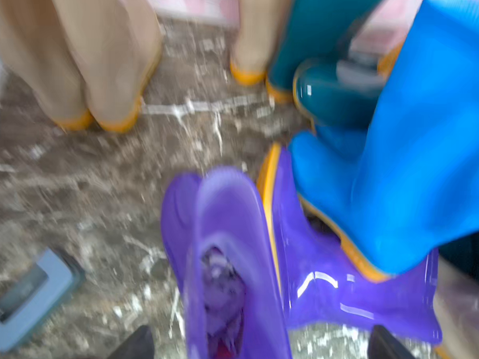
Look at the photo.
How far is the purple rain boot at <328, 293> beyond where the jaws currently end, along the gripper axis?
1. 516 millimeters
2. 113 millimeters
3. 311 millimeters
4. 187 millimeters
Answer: 4
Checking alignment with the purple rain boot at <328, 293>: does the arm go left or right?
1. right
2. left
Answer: 1
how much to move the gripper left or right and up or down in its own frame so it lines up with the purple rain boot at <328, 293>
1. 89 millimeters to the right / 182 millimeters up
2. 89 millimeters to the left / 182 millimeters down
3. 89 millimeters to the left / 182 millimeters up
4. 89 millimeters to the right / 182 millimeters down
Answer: 4
